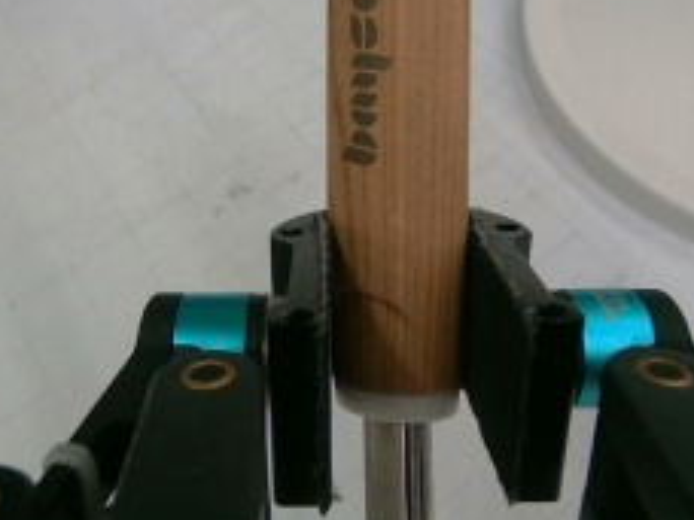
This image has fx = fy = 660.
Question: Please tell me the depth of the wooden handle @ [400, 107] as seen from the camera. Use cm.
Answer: 8.7

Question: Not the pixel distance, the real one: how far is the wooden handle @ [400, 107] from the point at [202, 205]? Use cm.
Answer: 16.0

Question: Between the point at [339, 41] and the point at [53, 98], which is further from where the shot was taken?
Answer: point at [53, 98]

